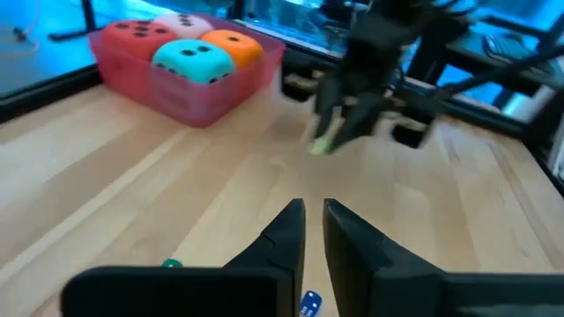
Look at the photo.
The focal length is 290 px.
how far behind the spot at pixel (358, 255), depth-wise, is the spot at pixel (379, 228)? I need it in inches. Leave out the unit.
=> 9.7
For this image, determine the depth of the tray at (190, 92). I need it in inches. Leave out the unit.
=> 13.4
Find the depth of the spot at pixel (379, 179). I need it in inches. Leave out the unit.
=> 15.0
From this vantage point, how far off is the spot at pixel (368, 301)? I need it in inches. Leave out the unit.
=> 2.4
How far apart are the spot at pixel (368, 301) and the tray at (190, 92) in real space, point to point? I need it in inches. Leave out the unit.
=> 12.9
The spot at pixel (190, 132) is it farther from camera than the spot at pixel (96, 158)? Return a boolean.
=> True
